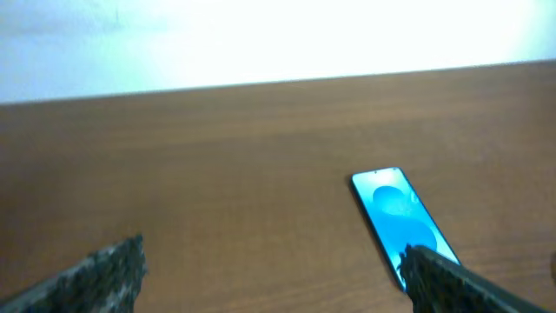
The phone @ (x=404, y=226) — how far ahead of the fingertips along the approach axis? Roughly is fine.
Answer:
0.19 metres or so.
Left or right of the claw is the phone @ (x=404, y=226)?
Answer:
Right!
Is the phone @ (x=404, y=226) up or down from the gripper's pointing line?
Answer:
It's down.
